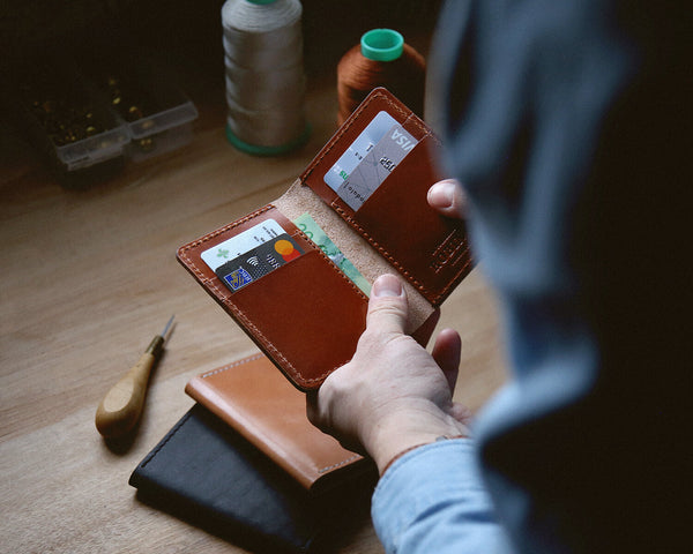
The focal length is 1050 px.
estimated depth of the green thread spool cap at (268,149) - 86.3 cm.
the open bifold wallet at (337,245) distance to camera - 68.8 cm.
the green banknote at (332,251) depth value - 68.6 cm.
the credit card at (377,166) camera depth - 67.7 cm.
